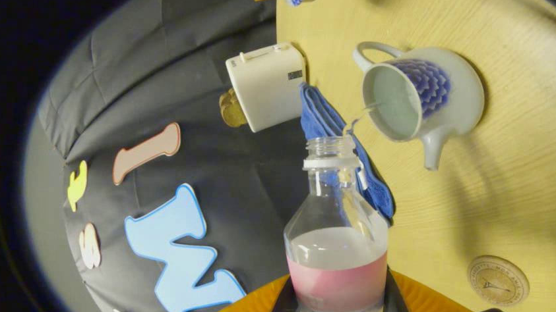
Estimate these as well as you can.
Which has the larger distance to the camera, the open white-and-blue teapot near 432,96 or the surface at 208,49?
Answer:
surface at 208,49
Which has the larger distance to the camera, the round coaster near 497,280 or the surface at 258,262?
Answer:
surface at 258,262
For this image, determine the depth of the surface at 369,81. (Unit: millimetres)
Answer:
147
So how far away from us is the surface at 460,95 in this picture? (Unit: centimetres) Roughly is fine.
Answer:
9
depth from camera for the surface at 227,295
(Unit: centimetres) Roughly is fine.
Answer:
41
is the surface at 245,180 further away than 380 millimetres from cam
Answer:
yep
